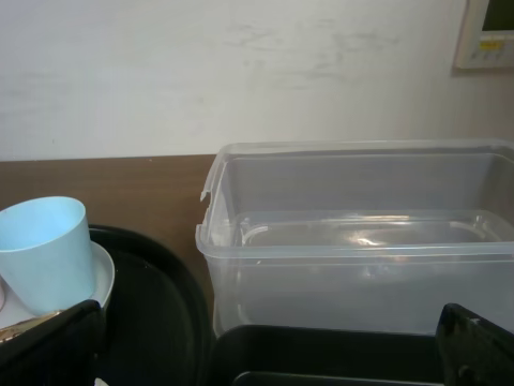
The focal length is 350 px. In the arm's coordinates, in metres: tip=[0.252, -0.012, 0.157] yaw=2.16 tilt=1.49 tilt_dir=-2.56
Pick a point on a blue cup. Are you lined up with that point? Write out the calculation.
Blue cup: at (47, 284)
Where the gripper would land if lowered straight down: below the image
Offset right in the image ≈ -0.175 m
Offset up in the image ≈ 0.131 m
Image right, in the arm's axes = (cos(yaw), sin(yaw)) = (cos(2.16), sin(2.16)) = (-0.556, 0.831)
Image up, in the arm's axes = (-sin(yaw), cos(yaw)) = (-0.831, -0.556)
Move = offset right · image right + offset up · image up = -0.175 · (-0.556, 0.831) + 0.131 · (-0.831, -0.556) = (-0.012, -0.218) m
Target = tip + move = (0.252, -0.012) + (-0.012, -0.218) = (0.240, -0.230) m
Distance to move = √((-0.012)² + (-0.218)²) = 0.218 m
Lined up (within 0.02 m)? 0.218 ≥ 0.02, so no
